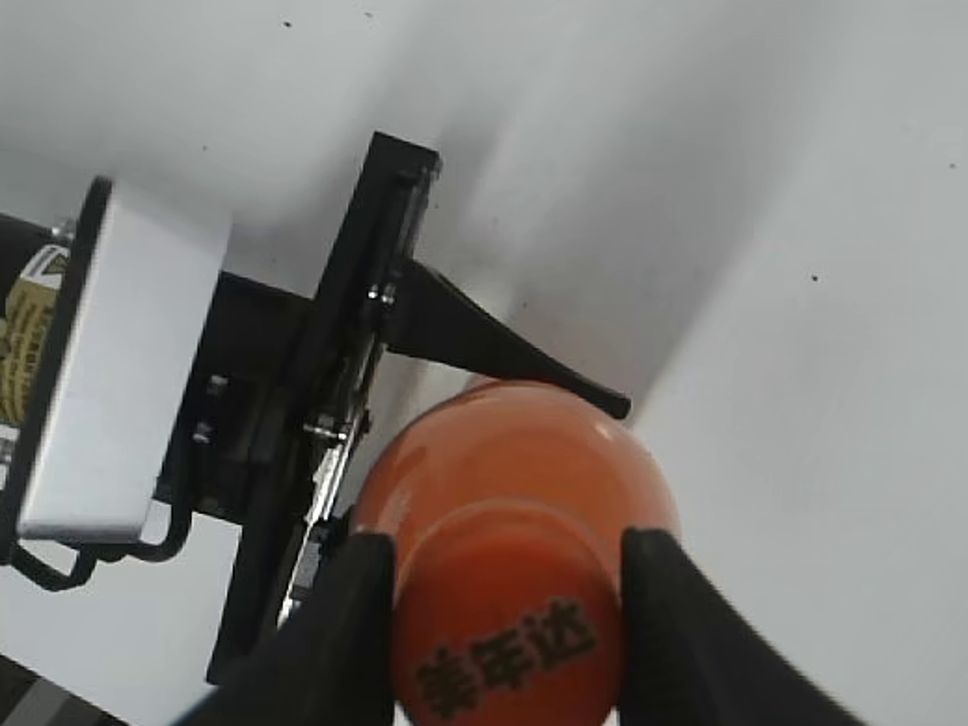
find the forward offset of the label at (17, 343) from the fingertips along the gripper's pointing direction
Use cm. 12.0 cm.
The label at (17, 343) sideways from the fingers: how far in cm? Left 12.1 cm.
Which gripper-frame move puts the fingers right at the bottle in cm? Right 0.1 cm, down 0.4 cm, back 1.3 cm.
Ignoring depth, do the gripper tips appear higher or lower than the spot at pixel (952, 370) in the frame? Lower.
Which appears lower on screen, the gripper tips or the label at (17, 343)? The gripper tips.
